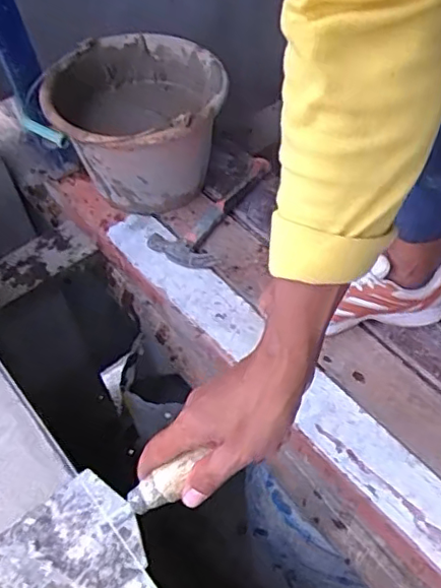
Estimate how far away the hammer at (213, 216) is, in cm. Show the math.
Opposite edges: (152, 250), (269, 162)
Physical size across the view: about 24.9 cm
Size in pixels = sqrt((269 - 152)^2 + (250 - 162)^2) = 146 px
Focal length: about 600 px
Depth = focal length * physical size / size in pixels = 600 * 24.9 / 146 = 102.3 cm
